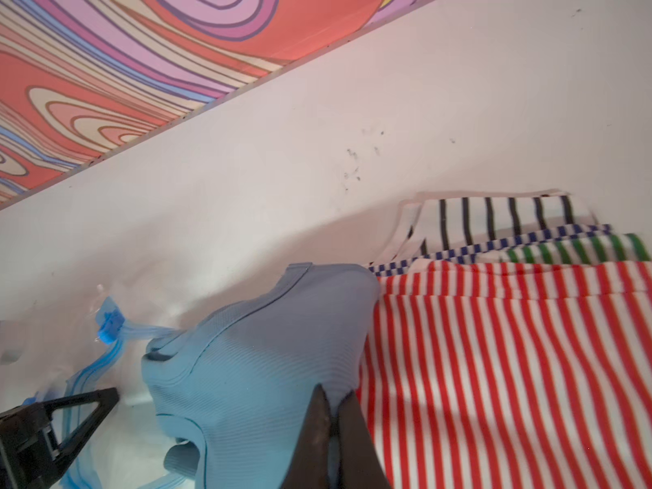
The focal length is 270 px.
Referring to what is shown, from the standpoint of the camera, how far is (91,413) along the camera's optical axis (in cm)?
29.0

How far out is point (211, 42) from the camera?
1.193ft

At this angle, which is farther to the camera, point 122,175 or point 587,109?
point 122,175

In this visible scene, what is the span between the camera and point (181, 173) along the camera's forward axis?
1.270 ft

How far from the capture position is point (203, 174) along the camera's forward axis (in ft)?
1.221

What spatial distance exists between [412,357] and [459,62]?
29.5cm

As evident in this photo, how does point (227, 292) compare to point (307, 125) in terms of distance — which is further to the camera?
point (307, 125)

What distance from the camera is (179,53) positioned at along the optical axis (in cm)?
37.1

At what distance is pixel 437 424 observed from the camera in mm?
171

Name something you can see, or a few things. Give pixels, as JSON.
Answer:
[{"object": "blue slider clip", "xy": [110, 326]}]

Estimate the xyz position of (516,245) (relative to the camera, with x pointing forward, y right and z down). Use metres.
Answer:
(0.208, 0.147, 0.001)

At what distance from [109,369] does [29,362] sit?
152mm

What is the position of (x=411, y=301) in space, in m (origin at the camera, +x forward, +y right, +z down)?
(0.200, 0.063, 0.039)

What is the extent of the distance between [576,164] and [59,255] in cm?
64.5

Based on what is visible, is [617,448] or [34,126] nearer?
[617,448]

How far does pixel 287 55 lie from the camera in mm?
390

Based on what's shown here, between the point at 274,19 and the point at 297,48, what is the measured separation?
0.043 metres

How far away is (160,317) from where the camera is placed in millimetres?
321
